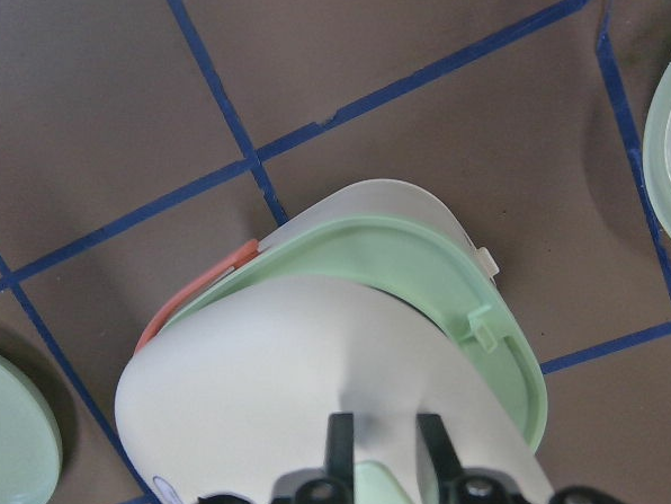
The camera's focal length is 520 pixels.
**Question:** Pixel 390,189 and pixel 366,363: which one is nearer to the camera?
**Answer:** Pixel 366,363.

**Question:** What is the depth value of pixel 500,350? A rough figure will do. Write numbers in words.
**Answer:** Twenty-three centimetres.

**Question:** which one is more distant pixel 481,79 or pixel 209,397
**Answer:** Pixel 481,79.

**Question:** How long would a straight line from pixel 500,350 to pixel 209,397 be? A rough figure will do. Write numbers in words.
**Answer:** Thirteen centimetres.

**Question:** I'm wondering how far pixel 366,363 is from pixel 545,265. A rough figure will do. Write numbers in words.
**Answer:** Twenty-five centimetres.

